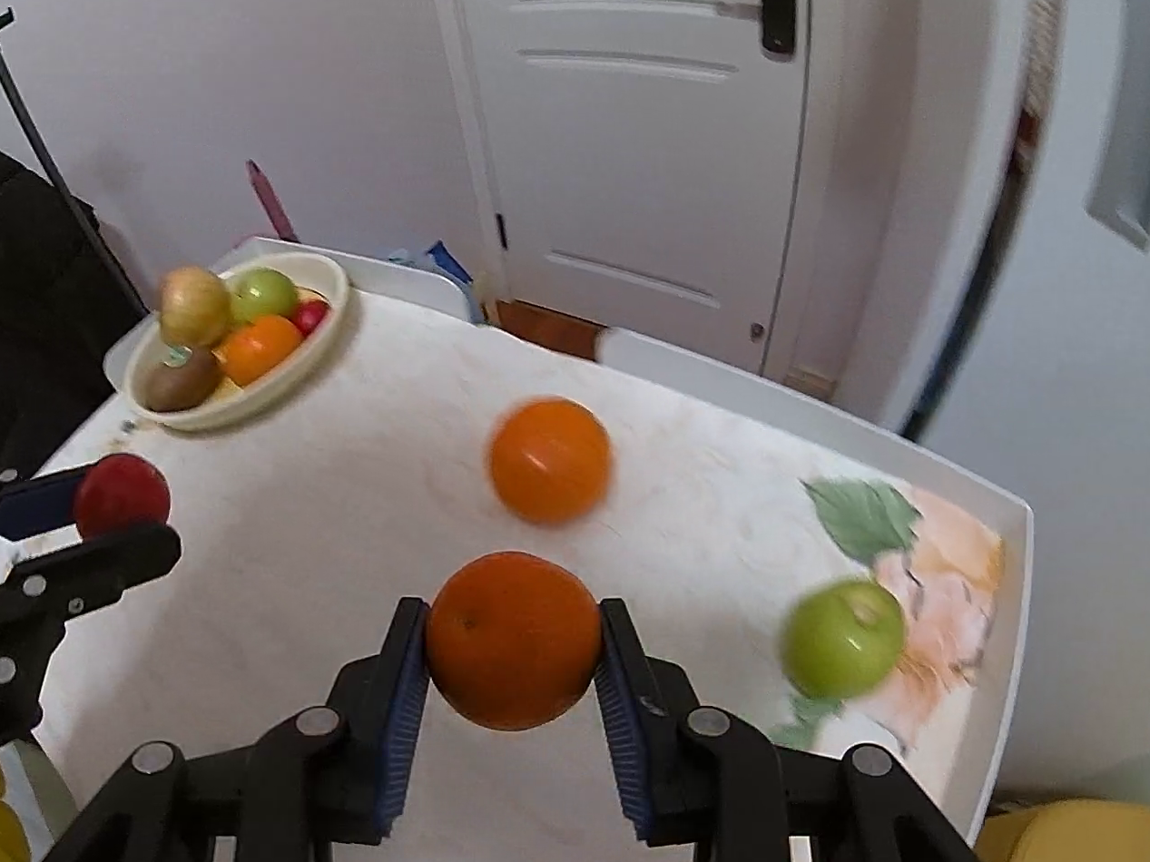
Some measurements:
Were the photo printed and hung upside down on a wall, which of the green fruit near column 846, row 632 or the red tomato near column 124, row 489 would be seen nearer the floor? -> the red tomato
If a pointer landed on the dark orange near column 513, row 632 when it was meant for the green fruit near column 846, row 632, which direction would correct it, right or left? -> right
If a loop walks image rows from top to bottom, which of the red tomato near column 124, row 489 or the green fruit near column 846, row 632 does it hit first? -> the red tomato
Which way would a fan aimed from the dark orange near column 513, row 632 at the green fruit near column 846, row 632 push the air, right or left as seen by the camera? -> right
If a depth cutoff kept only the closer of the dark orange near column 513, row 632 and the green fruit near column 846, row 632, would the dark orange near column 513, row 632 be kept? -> yes
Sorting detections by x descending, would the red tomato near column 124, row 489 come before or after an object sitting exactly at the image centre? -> after
